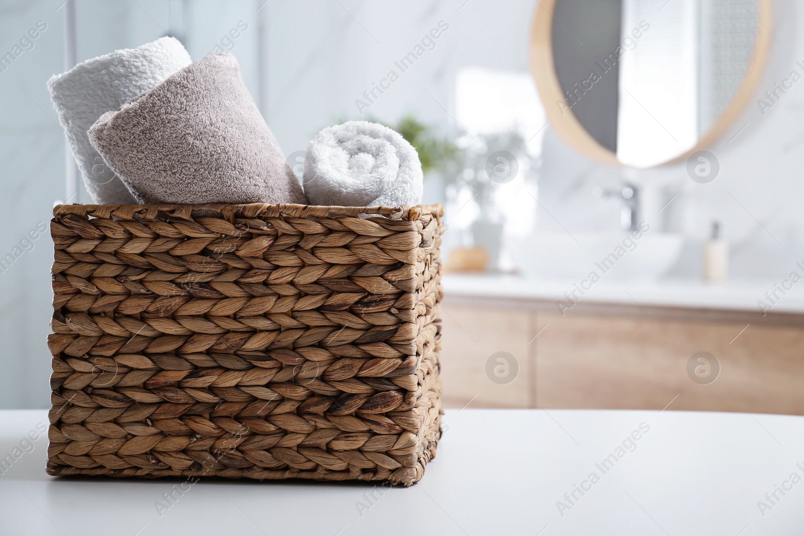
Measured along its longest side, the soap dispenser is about sixteen centimetres.
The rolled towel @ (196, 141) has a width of twelve centimetres.
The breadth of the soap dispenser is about six centimetres.
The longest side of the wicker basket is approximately thirty-two centimetres.
